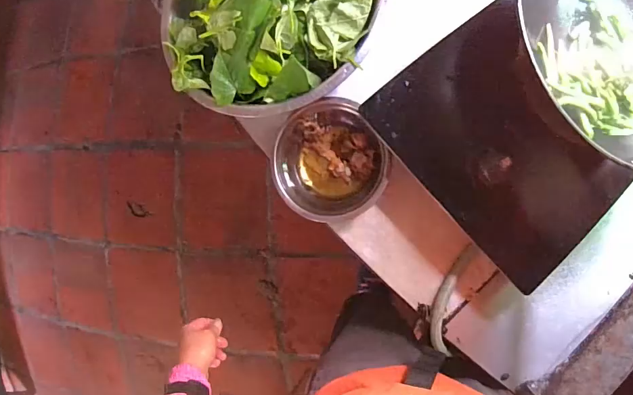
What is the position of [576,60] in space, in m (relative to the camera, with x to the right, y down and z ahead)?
(0.295, -0.161, 0.396)

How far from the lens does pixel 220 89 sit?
54.5 centimetres

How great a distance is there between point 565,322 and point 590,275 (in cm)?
9.3

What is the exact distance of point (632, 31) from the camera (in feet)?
1.242

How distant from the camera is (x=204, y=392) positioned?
19.96 inches

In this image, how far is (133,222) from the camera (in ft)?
4.990

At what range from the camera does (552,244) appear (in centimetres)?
48.9

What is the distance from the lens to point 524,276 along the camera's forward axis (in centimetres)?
50.0

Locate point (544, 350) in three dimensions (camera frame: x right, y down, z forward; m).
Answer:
(0.354, 0.268, 0.583)

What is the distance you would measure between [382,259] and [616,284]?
0.407m

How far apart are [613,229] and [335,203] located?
0.465 m

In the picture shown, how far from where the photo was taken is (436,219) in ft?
1.954

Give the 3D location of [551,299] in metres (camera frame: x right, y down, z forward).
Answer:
(0.365, 0.175, 0.579)

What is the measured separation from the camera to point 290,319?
1346 millimetres

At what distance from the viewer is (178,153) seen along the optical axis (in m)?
1.430
